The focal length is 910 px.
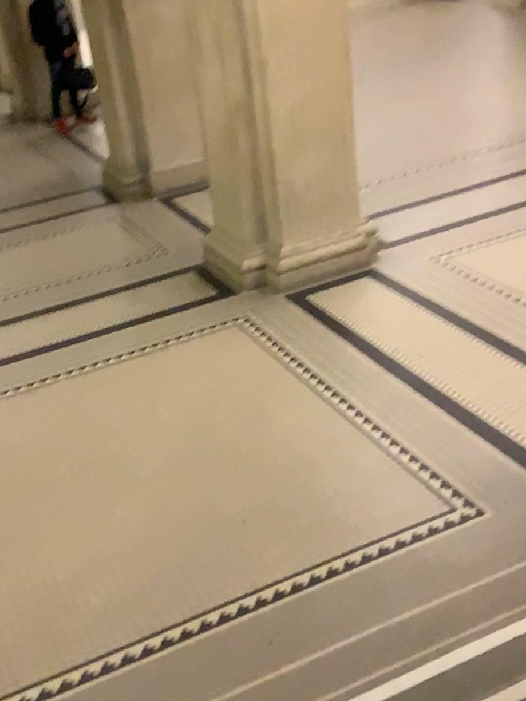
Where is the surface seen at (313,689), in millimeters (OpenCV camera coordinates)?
(172, 1159, 3134)

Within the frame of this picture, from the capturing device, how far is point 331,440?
4528 mm

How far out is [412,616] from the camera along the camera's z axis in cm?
344

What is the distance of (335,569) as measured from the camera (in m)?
3.71

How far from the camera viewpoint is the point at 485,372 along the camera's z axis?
485cm

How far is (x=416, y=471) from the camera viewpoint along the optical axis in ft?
13.8

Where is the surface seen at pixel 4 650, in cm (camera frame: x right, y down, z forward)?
(-99, 115, 346)

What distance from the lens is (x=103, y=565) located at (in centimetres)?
387

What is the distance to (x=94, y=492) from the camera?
4355 millimetres

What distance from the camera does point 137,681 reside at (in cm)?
329

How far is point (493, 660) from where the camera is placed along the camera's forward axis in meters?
2.95
